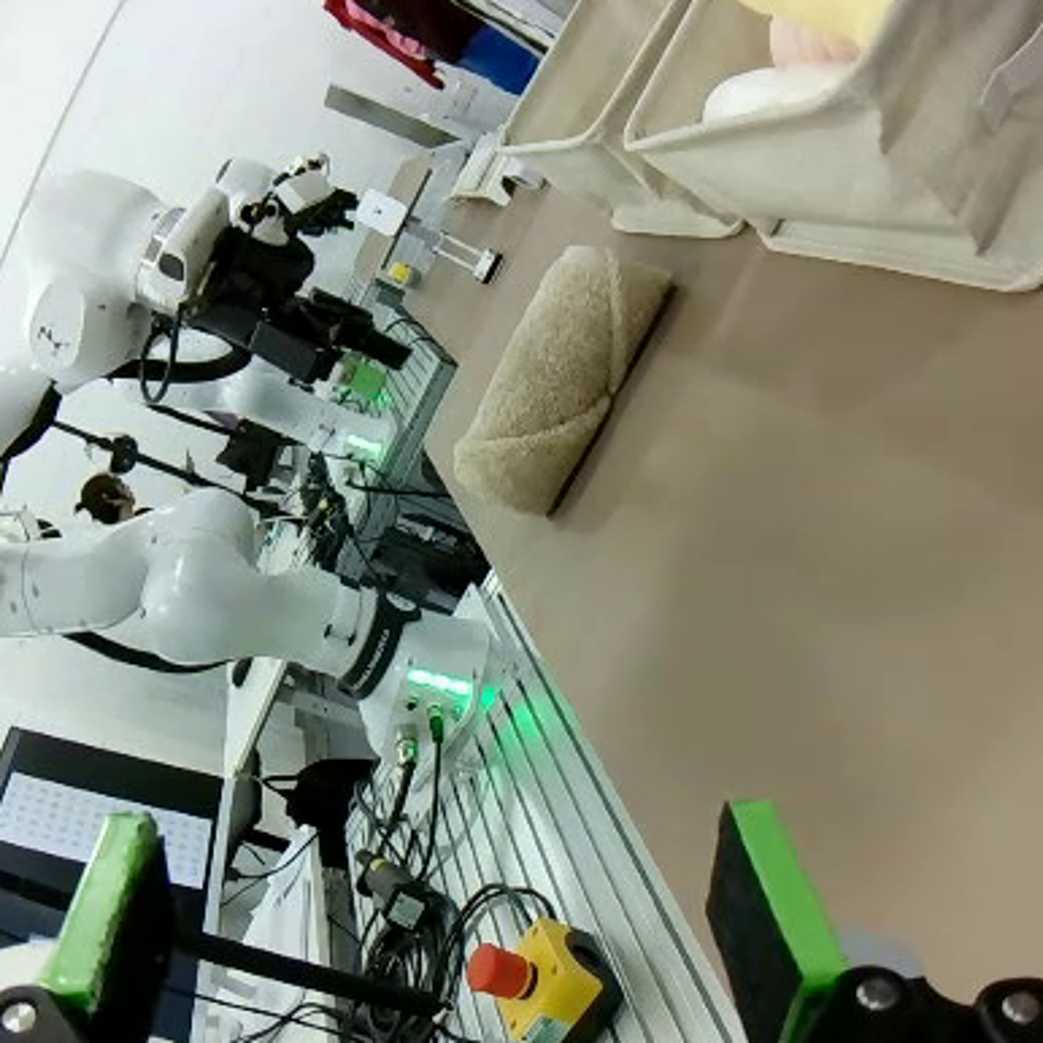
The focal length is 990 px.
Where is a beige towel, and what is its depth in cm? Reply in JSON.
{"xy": [587, 322], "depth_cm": 69.6}
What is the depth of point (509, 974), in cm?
67.6
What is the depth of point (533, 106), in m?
0.839
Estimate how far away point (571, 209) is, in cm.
105.4
